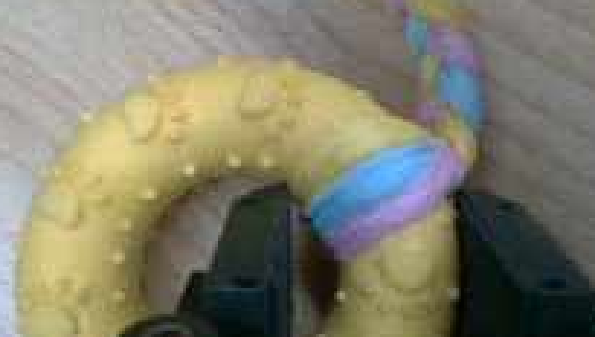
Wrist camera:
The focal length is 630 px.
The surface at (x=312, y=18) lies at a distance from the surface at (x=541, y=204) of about 55 mm.
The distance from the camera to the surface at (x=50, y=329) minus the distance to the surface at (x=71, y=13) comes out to -44 mm.
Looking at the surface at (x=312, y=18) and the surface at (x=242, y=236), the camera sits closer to the surface at (x=242, y=236).
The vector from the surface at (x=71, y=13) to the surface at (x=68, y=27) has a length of 3 mm.
